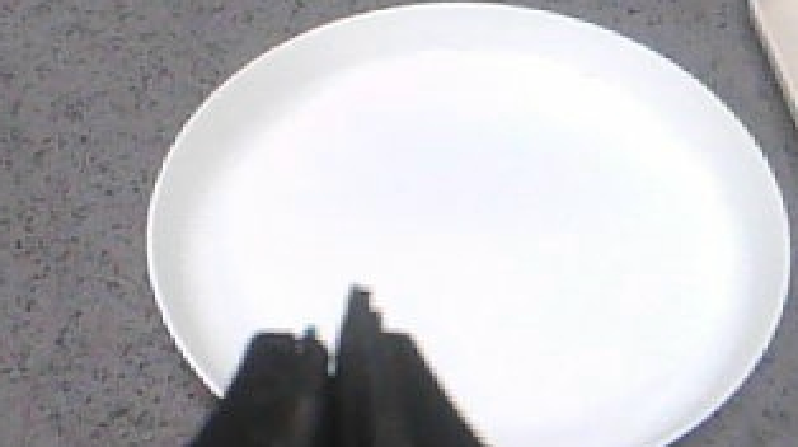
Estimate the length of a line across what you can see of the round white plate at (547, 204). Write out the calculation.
True span ≈ 18.5 cm
Edge pixels: (178, 137), (775, 323)
Apparent span = √((775 - 178)² + (323 - 137)²) = 625 px
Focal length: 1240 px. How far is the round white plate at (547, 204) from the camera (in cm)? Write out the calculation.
Depth = focal length × true span / apparent span = 1240 × 18.5 / 625 = 36.7 cm
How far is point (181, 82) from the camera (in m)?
0.445
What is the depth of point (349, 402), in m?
0.113
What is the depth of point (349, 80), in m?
0.428
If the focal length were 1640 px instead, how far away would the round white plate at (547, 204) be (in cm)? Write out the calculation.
Depth = focal length × true span / apparent span = 1640 × 18.5 / 625 = 48.5 cm
